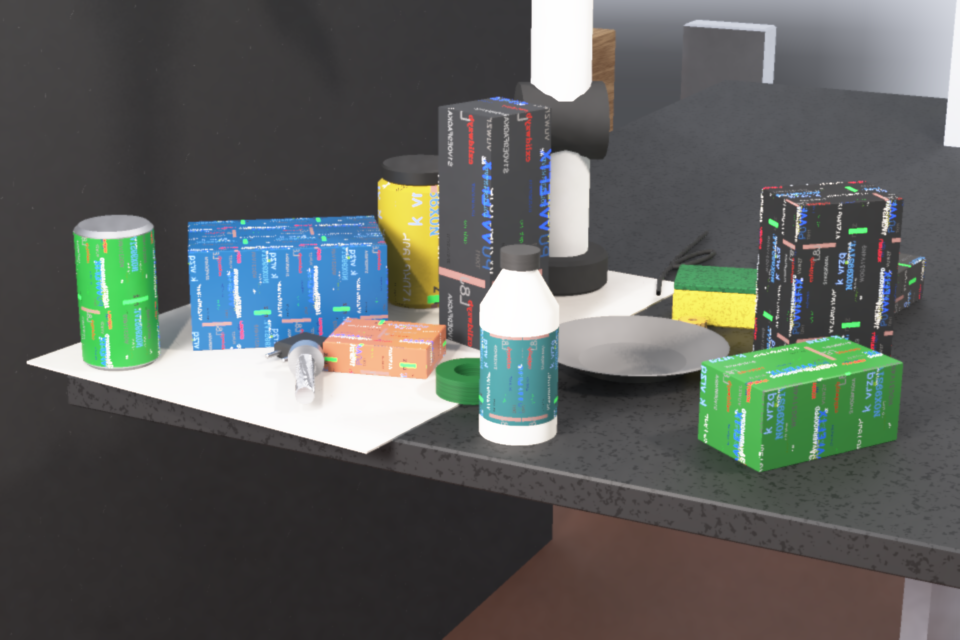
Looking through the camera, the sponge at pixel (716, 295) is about 156 cm away.
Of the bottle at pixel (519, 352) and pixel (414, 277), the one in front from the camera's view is the bottle at pixel (519, 352).
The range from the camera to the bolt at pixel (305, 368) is 138 cm.
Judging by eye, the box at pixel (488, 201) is 144 cm from the camera.
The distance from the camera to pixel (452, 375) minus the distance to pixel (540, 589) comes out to -172 cm.
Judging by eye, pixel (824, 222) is 135 cm from the camera.
